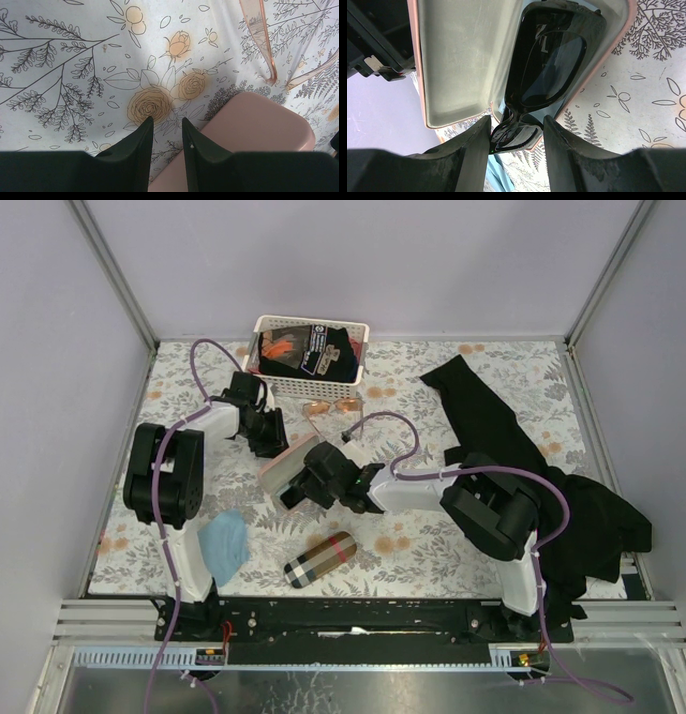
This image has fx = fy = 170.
* **end effector to the open pink case seen at column 463, row 60 axial:** 31 millimetres
* **the black-framed sunglasses seen at column 546, row 64 horizontal side vs hand:** right
* **TCP lateral offset to the open pink case seen at column 463, row 60:** 44 millimetres left
